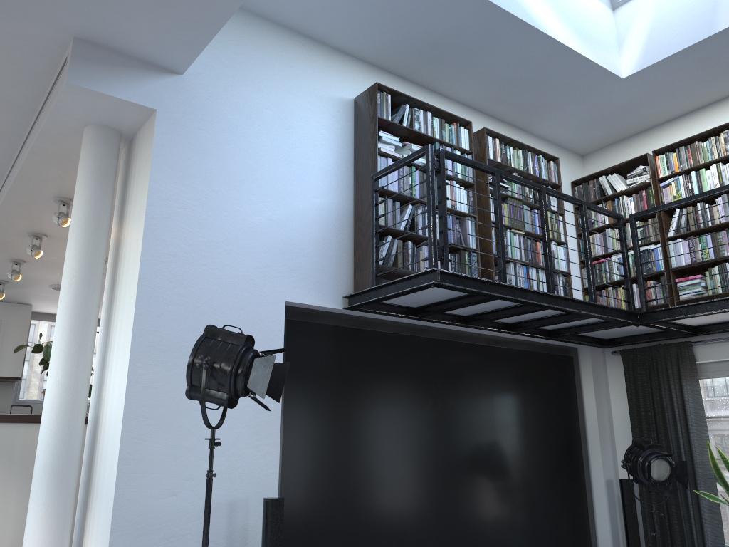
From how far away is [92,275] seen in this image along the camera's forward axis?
390 centimetres

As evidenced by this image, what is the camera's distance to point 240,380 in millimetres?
3026

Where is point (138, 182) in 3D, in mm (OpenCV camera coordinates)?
(-1436, -416, 4007)

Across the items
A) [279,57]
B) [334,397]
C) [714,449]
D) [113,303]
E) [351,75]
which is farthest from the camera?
[714,449]

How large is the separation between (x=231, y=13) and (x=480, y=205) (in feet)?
8.77

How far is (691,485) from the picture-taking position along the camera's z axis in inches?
207

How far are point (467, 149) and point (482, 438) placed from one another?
239 cm

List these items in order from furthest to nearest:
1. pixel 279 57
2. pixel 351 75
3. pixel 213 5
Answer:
pixel 351 75, pixel 279 57, pixel 213 5

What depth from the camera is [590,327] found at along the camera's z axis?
5.40m

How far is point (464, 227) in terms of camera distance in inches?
200

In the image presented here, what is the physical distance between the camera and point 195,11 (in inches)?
139

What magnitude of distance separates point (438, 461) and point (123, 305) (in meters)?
2.59

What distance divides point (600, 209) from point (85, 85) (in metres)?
3.86

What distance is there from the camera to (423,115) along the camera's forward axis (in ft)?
16.8

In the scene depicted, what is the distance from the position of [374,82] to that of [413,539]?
3.53 meters

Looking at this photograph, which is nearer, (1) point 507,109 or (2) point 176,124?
(2) point 176,124

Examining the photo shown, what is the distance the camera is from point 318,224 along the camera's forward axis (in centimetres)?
452

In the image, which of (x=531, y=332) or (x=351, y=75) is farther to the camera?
(x=531, y=332)

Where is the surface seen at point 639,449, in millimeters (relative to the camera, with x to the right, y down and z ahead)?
(2190, 1604, 5020)

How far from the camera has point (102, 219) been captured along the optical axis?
402 cm

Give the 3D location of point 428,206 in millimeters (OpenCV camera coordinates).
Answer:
(402, -262, 3932)

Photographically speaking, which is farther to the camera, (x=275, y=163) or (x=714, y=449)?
(x=714, y=449)

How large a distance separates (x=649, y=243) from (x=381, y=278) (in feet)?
8.96
